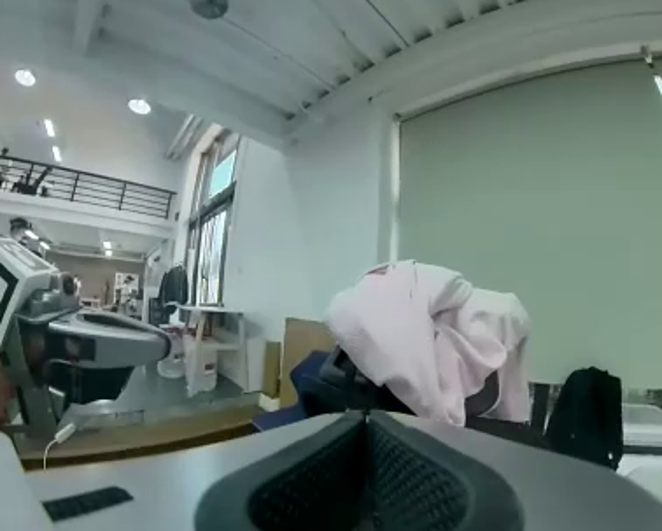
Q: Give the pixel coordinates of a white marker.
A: I can't see the white marker here.
